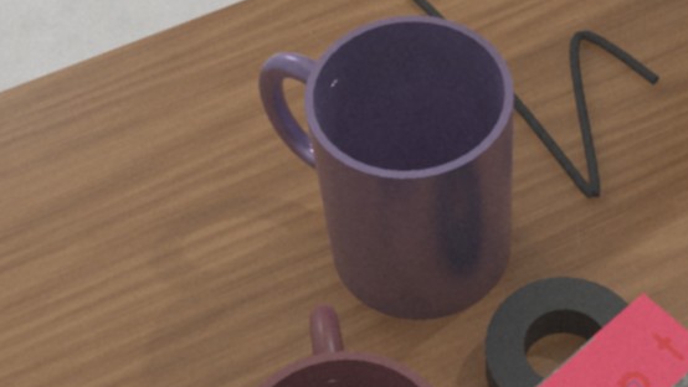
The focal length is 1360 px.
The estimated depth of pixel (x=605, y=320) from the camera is 51.6 cm.
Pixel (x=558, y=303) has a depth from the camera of 52.2 cm.
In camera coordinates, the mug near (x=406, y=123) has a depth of 55.7 cm.
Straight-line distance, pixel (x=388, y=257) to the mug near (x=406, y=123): 7.1 cm.
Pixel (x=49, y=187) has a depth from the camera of 60.1 cm.
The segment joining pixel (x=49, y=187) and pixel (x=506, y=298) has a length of 21.1 cm.
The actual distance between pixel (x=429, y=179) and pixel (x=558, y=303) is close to 9.0 cm.
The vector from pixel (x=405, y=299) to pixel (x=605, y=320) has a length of 7.8 cm.
